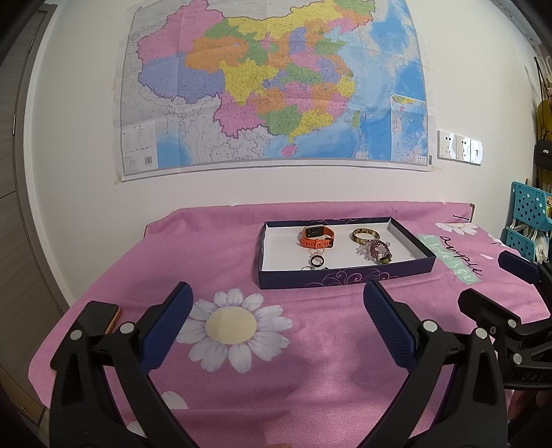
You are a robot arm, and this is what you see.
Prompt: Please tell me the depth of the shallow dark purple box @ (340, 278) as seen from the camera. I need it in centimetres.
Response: 28.9 centimetres.

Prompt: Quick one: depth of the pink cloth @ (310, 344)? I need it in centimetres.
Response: 20.1 centimetres.

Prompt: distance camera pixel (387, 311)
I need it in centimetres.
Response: 7.7 centimetres.

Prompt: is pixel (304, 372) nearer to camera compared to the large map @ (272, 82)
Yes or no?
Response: Yes.

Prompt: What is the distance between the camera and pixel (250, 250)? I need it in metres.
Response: 0.404 metres.

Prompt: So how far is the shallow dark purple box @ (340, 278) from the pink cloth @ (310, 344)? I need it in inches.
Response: 4.6 inches.

